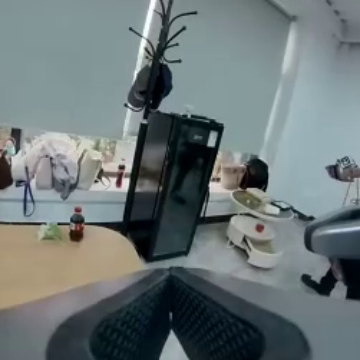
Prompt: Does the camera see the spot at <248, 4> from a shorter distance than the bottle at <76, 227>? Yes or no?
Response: No.

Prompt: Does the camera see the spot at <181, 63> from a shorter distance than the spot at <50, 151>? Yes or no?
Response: No.

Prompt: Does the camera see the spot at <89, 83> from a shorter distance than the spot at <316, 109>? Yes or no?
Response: Yes.

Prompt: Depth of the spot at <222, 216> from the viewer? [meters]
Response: It's roughly 2.41 m from the lens.

